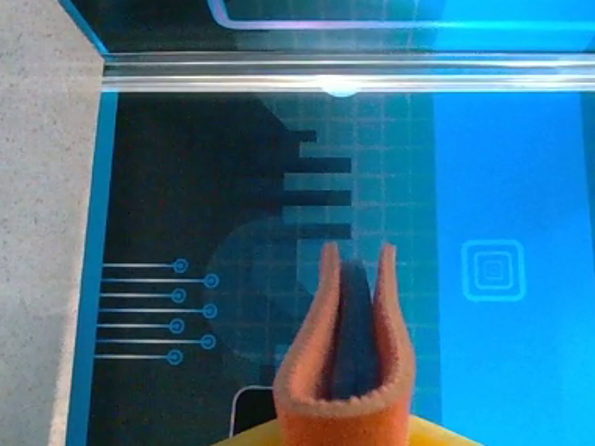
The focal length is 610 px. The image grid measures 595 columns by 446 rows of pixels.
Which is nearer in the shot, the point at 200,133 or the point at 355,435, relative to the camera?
the point at 355,435

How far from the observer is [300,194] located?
77.7 cm

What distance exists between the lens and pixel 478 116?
0.777 m

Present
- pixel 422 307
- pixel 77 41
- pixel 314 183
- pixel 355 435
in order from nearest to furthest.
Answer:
1. pixel 355 435
2. pixel 77 41
3. pixel 422 307
4. pixel 314 183

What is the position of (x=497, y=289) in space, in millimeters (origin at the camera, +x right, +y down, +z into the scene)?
(244, 81, 727)

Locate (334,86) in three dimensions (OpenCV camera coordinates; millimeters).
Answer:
(50, -179, 793)

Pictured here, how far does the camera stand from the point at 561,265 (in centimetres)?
72.6

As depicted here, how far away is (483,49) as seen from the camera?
0.754 metres

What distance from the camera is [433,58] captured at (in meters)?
0.768

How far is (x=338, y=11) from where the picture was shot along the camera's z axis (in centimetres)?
69.5

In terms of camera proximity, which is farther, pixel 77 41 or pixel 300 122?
pixel 300 122

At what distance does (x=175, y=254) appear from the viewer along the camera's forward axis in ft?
2.542

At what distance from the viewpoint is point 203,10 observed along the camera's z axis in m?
0.703

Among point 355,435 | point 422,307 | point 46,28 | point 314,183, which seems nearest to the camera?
point 355,435

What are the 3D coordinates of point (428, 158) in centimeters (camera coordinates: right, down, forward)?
(16.9, -8.3, 77.2)

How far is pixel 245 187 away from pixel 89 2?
0.910 feet

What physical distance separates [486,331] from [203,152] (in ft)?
1.385

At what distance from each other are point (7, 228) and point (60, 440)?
24.0 cm

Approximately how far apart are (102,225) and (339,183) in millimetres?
305

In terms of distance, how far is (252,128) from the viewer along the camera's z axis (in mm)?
803

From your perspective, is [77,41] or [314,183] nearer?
[77,41]

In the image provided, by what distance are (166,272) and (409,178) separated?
1.075ft

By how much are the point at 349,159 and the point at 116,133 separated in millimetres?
309
